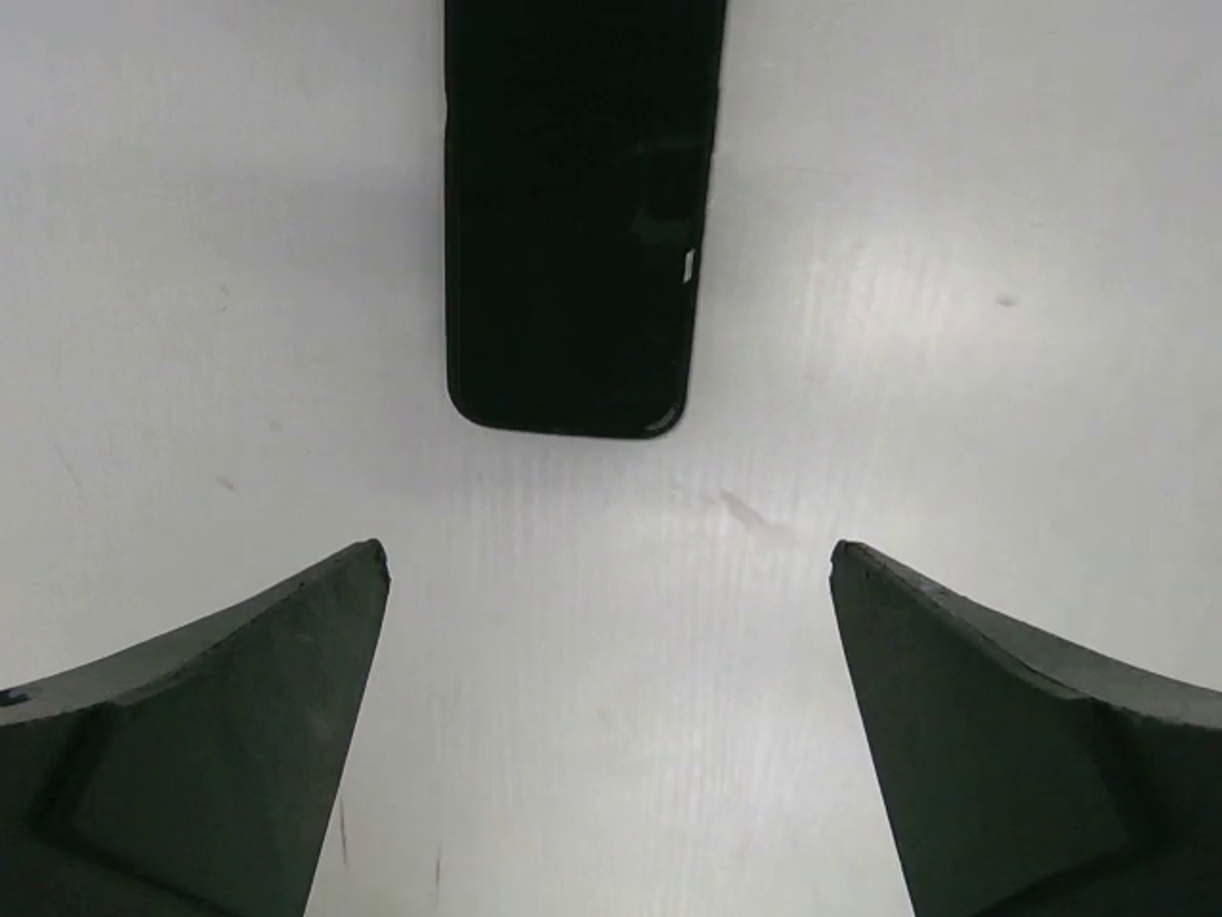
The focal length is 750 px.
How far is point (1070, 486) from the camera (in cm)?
24.0
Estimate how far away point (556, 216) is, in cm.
21.3
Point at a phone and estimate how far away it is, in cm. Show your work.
Pixel: (579, 104)
Opposite edges: (447, 219), (703, 219)
Apparent size = 703 - 447 = 256 px
True size ≈ 7.3 cm
Depth = focal length × true size / apparent size = 750 × 7.3 / 256 = 21.4 cm
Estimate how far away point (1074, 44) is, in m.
0.198
